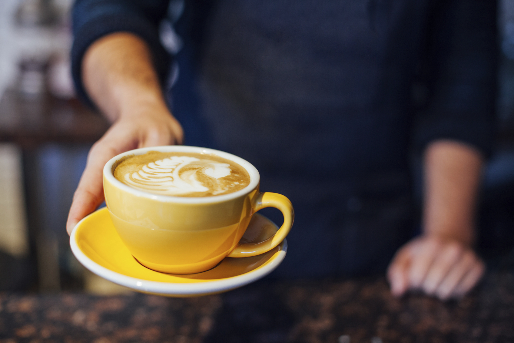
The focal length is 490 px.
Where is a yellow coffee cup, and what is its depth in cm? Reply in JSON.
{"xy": [190, 219], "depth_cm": 31.2}
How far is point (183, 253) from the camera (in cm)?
33.0
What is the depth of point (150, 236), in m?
0.320
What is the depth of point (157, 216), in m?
0.311
